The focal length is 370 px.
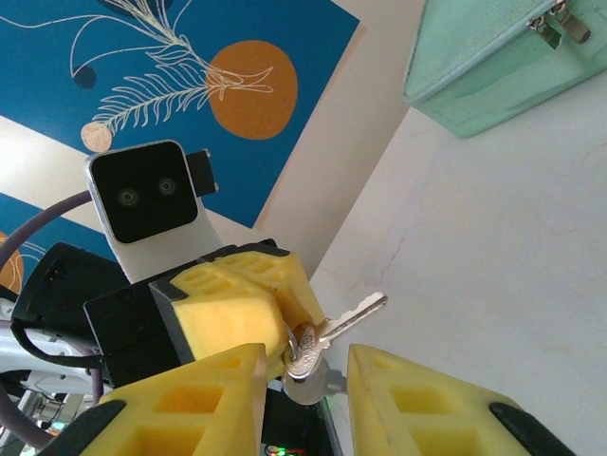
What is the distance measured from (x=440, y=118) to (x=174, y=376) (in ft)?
1.371

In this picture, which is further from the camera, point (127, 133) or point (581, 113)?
point (127, 133)

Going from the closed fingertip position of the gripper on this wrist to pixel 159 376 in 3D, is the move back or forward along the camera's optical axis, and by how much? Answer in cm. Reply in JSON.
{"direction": "back", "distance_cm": 2.1}

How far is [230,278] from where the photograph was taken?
0.439 feet

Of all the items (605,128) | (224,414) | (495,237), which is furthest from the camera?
(495,237)

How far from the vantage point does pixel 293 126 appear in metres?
0.669

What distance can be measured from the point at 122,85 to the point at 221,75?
16.1cm

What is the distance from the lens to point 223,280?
135 mm

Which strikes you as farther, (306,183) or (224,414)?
(306,183)

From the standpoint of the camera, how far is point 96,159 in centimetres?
15.6

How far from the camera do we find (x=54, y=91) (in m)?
0.595

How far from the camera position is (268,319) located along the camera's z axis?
11.1cm

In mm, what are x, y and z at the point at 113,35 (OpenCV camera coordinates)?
(-298, -304, 583)

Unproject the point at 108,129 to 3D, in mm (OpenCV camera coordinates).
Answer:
(-326, -166, 625)

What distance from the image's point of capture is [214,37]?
607 millimetres

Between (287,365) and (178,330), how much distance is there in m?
0.043

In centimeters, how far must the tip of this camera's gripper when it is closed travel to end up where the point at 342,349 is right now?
41.7

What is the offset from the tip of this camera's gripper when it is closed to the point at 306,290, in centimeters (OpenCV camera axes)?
(0.0, -1.3, 3.3)

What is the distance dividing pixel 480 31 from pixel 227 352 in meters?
0.371

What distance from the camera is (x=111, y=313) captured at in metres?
0.158

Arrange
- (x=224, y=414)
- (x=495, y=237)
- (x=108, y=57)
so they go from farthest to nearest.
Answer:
1. (x=108, y=57)
2. (x=495, y=237)
3. (x=224, y=414)

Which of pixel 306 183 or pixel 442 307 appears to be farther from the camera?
pixel 306 183

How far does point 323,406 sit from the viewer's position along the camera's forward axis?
45.7cm

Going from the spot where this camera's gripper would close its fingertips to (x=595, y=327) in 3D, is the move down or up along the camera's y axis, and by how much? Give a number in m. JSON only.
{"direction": "down", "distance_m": 0.028}

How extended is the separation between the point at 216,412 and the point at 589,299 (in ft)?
0.887

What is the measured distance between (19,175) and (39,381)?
40.6 cm

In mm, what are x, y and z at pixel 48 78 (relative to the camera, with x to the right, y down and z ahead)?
(-403, -238, 588)
